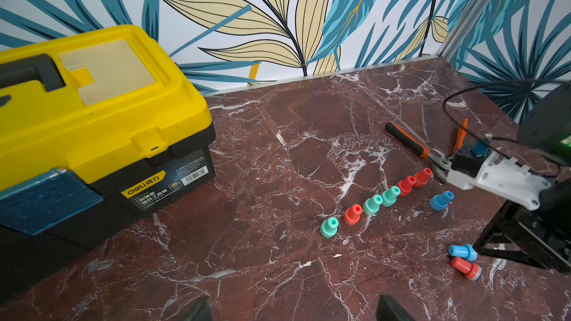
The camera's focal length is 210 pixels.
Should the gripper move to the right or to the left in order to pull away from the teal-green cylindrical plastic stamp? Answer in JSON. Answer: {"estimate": "left"}
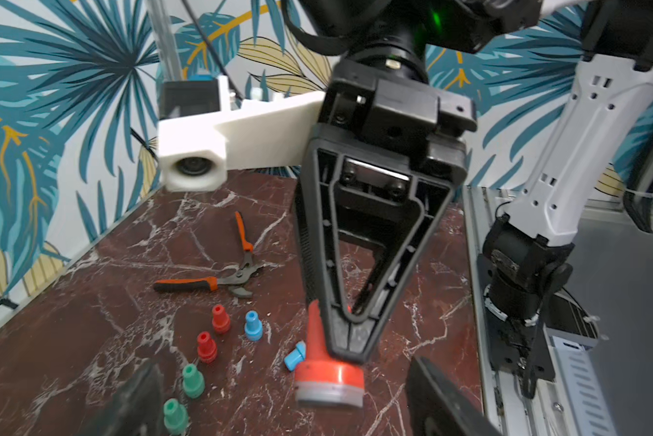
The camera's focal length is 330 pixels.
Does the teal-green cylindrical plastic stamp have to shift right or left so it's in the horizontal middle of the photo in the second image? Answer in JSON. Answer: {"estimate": "right"}
